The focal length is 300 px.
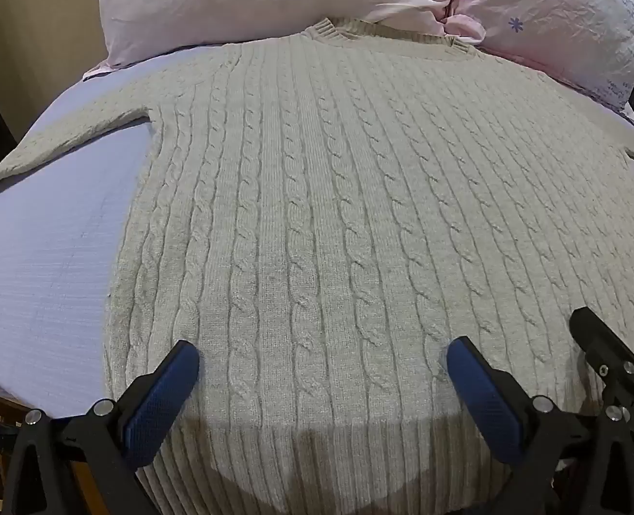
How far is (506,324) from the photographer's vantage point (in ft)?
0.349

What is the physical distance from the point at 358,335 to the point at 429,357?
2.9 cm

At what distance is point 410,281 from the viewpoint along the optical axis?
4.69 inches

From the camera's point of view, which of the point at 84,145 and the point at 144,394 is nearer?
the point at 144,394

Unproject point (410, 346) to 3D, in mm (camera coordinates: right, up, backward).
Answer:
(35, -33, -105)

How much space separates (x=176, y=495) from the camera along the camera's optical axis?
76mm

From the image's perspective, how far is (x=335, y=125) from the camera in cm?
17.8

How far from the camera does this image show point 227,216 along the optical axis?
137 millimetres

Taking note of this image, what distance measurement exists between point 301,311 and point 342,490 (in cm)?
7.0

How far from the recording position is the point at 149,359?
0.330 feet

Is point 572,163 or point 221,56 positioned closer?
point 572,163

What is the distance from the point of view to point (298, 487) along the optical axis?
0.081m

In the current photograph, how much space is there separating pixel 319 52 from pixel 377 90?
10.7 cm

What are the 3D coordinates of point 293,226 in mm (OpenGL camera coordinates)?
(-10, 14, -134)

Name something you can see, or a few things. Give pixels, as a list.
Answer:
- cream cable-knit sweater (324, 213)
- lilac bed sheet (34, 282)

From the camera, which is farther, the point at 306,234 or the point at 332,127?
the point at 332,127

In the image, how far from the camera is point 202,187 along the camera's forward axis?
0.147 meters

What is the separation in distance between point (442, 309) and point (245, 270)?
0.271ft
